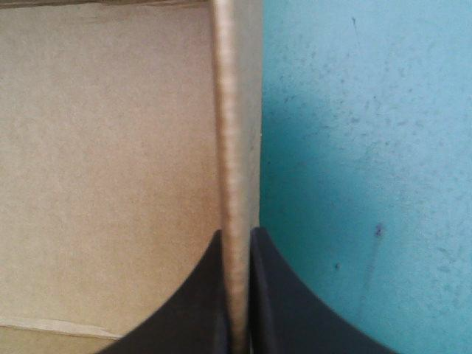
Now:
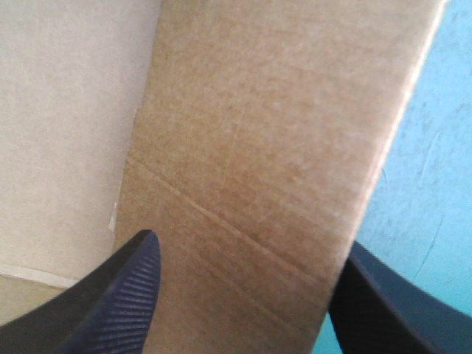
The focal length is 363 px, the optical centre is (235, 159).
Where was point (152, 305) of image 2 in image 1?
on the gripper
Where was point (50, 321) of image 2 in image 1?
on the gripper
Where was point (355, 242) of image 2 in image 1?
on the gripper
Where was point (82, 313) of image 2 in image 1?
on the gripper
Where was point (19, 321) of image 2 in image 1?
on the gripper
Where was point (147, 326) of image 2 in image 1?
on the gripper
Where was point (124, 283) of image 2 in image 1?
on the gripper
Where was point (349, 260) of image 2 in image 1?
on the gripper
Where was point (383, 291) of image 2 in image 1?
on the gripper
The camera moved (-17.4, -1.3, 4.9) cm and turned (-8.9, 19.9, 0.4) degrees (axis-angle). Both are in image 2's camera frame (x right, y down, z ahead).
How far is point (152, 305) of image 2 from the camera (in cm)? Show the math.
Same point in image 1: it moves with the camera, so can't triangulate
Depth ≈ 11.3 cm
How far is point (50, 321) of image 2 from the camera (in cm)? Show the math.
Same point in image 1: it moves with the camera, so can't triangulate
Depth ≈ 6.9 cm
